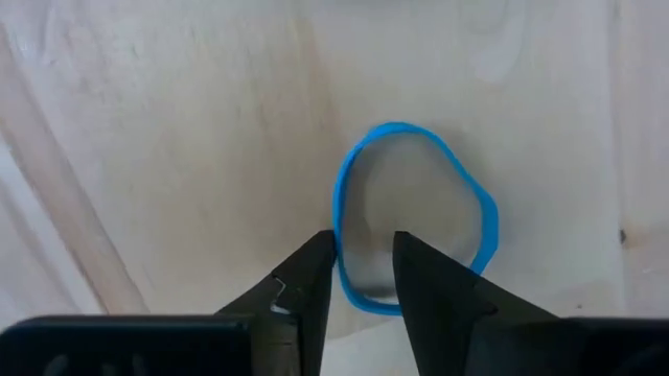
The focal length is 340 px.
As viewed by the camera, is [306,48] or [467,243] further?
[467,243]

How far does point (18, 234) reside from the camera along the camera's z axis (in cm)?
9.4

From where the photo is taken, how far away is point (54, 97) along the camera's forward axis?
0.09 metres

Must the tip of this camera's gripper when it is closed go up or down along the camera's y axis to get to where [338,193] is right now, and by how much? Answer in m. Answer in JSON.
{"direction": "up", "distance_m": 0.018}

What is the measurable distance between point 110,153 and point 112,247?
0.03 meters

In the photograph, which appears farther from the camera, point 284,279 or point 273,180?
point 273,180

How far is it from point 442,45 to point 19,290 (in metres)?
0.14

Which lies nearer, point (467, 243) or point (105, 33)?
point (105, 33)

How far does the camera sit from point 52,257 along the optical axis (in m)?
0.10

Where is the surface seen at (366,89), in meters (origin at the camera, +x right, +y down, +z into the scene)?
(0.008, -0.028, 0.091)

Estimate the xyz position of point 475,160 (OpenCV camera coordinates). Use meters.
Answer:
(0.042, -0.009, 0.101)

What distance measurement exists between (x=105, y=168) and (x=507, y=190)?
4.63 inches

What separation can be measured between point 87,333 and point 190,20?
7.7 centimetres

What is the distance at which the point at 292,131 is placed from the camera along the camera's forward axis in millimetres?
92

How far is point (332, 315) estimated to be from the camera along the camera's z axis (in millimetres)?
109

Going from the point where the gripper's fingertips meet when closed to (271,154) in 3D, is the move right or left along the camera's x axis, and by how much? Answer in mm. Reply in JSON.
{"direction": "left", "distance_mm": 28}

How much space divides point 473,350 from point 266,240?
0.06 metres

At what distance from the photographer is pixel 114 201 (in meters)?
0.09

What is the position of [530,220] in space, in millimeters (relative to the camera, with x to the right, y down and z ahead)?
(63, 10, 110)

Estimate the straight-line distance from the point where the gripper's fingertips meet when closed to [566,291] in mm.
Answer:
74

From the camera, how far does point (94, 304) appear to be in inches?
3.99

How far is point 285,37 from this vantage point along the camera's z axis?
86 mm

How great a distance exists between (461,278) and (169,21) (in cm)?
9.3

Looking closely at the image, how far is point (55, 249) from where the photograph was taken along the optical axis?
0.10 metres

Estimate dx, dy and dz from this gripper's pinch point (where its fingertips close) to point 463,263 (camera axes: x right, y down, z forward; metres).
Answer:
(0.031, 0.005, 0.001)
